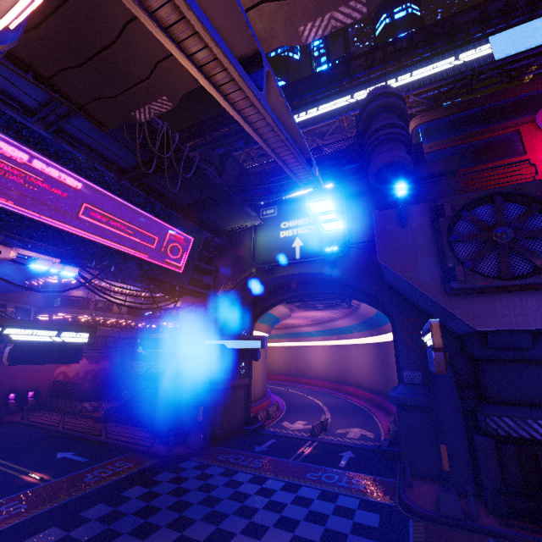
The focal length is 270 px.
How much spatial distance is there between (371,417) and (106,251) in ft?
94.5

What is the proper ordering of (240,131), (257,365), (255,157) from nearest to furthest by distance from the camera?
(257,365)
(255,157)
(240,131)

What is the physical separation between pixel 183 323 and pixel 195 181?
13.4 m

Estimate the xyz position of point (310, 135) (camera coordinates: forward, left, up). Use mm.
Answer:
(42781, -6217, 21457)

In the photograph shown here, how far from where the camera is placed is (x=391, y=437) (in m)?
20.2

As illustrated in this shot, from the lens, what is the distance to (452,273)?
11430 millimetres

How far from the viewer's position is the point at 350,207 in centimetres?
2028

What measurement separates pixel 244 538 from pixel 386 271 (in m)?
12.8

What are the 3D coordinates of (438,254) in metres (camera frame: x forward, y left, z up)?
(12.40, -7.65, 0.76)

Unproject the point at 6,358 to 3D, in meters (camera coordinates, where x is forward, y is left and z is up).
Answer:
(9.85, 9.62, -3.19)

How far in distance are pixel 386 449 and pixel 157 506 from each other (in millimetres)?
13809

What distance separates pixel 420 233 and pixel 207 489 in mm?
16028

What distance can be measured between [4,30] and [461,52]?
4875 centimetres

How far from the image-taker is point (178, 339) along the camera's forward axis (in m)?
24.0

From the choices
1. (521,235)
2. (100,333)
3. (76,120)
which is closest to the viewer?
(521,235)

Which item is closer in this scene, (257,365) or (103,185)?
(103,185)

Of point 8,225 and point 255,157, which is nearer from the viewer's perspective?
point 8,225

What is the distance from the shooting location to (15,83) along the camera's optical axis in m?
10.1

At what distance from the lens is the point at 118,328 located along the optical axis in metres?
39.4

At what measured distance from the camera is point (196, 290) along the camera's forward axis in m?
21.1

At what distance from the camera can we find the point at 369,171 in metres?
17.4

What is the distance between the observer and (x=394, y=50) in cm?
3647

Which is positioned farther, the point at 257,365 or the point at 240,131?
the point at 240,131
